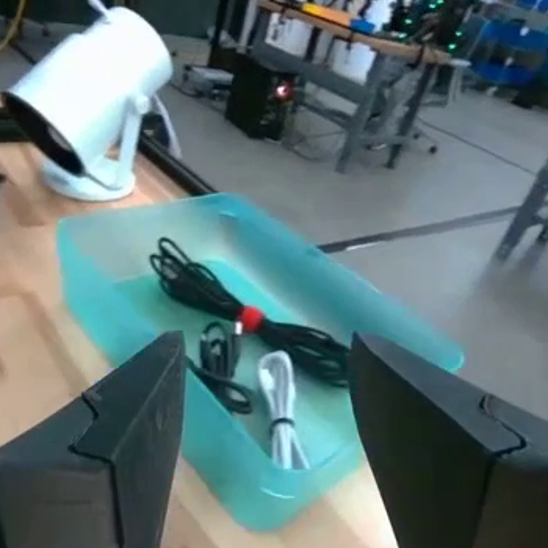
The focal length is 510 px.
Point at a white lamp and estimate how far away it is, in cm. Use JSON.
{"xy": [94, 79], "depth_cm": 48.1}
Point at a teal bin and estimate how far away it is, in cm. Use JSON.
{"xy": [251, 345], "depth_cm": 40.0}
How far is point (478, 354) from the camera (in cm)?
197.3
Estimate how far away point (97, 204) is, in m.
0.54
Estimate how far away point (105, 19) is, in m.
0.50
